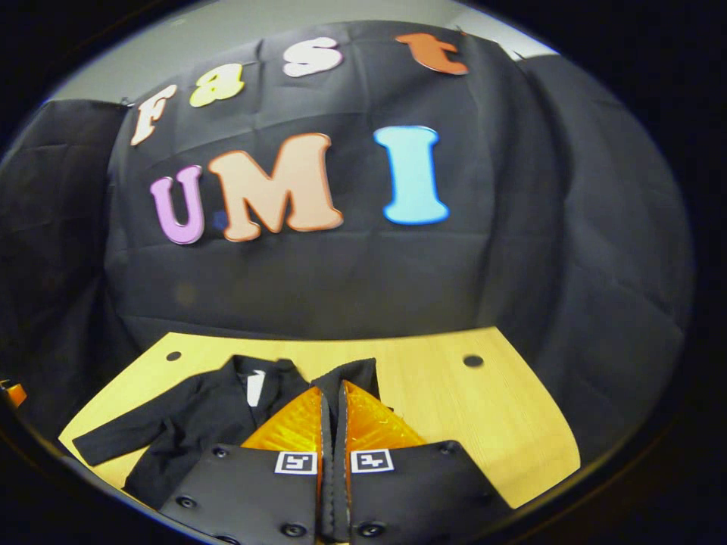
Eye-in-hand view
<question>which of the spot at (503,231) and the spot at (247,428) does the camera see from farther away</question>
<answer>The spot at (503,231).</answer>
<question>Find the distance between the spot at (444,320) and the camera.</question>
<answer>~0.749 m.</answer>
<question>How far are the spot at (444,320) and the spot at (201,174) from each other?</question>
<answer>~0.964 m.</answer>
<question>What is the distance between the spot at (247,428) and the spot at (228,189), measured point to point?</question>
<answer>~0.744 m.</answer>
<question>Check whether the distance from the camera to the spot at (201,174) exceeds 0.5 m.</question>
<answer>Yep.</answer>
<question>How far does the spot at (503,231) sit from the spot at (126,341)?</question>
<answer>~1.737 m.</answer>
